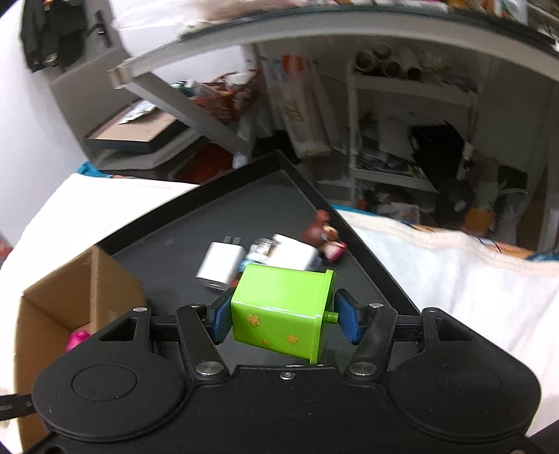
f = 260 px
Measured point to point, the white adapter at column 293, row 255 and the brown bear toy at column 318, row 227 are 42mm apart.
Of the white charger at column 220, row 262 and the black tray at column 168, row 238, the camera is farther from the black tray.
Comparing point column 365, row 189 with the brown bear toy at column 318, row 227, the nearer to the camera is the brown bear toy at column 318, row 227.
Comparing point column 136, row 253 and point column 120, row 303, the more distant object is point column 136, row 253.
The real-world distance between the black tray at column 168, row 238 and the white charger at column 220, row 262 is approximately 109mm.
The direct distance between point column 324, row 125 and point column 285, row 192 works out to 322mm.
